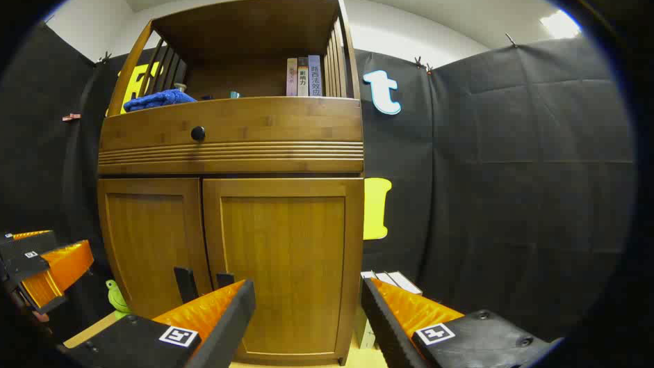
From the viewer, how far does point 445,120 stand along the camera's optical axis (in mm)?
1101

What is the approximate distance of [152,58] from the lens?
41.7 cm

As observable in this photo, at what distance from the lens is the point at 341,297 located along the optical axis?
0.38m

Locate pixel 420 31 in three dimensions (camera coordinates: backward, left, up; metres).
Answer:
(-1.236, -0.775, 1.329)

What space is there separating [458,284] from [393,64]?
1.45 meters

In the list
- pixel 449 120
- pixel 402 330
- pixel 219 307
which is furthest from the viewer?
pixel 449 120

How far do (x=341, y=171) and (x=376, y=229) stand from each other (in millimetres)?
748

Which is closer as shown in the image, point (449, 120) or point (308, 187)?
point (308, 187)

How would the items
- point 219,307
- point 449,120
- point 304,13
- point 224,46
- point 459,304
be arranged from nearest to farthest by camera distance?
point 219,307 < point 304,13 < point 224,46 < point 459,304 < point 449,120

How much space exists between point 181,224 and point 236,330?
323 mm

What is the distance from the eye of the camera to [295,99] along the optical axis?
0.37m

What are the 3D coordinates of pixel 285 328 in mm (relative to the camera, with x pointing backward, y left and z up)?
(-367, 76, -342)

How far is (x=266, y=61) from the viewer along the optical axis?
2.454 ft

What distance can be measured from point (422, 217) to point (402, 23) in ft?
5.17

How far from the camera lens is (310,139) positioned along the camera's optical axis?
374 millimetres

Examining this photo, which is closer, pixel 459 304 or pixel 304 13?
pixel 304 13

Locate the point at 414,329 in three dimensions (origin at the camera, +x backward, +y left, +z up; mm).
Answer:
(-75, -42, -74)

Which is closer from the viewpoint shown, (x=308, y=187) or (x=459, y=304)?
(x=308, y=187)

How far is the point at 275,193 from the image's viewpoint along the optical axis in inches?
14.07

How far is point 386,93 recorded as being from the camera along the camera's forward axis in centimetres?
109.0

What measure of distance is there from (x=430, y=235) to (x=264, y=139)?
111.2 centimetres

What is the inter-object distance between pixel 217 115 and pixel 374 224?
895 millimetres

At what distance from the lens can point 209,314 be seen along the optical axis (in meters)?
0.09
